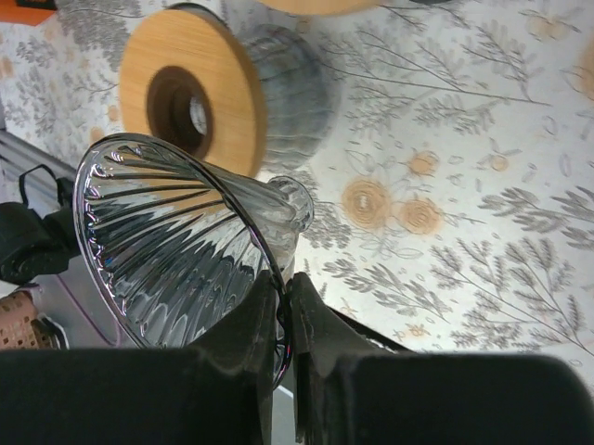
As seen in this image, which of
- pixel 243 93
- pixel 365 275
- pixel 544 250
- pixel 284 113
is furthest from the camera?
pixel 365 275

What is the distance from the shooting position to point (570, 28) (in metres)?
0.213

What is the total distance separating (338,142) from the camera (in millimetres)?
309

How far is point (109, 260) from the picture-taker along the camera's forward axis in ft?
0.583

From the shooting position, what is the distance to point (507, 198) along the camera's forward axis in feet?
0.841

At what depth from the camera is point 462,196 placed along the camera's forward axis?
271mm

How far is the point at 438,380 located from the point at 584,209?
0.843ft

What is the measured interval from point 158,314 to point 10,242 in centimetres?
33.7

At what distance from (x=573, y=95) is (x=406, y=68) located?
9.5 centimetres

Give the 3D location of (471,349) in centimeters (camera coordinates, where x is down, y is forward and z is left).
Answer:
(10.1, 31.7, -13.7)

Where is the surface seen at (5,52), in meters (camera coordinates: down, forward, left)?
(-0.240, 0.553, 0.412)

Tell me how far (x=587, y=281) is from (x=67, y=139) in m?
0.585

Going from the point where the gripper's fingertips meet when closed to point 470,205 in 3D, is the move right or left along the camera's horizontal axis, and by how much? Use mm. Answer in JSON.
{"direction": "right", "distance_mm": 120}

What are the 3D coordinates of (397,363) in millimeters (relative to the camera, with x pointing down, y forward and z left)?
(12, 33, -8)

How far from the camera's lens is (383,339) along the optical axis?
34.6cm

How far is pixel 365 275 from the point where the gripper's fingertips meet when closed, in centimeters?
19.7

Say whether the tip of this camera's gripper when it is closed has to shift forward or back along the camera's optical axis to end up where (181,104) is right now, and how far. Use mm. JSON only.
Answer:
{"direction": "forward", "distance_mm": 112}

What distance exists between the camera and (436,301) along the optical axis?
30.7cm

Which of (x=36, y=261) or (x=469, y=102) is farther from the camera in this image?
(x=36, y=261)

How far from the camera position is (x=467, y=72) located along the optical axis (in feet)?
0.807

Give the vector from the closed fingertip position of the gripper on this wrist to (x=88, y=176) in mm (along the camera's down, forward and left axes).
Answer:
(-39, 11, 80)

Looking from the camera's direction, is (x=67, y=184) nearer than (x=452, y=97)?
No

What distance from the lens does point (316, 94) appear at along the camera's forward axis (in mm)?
301

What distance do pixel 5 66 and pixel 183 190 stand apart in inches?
23.07

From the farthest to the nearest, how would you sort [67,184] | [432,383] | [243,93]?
[67,184]
[243,93]
[432,383]

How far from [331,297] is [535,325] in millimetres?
159

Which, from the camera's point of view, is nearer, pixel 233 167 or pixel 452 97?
pixel 233 167
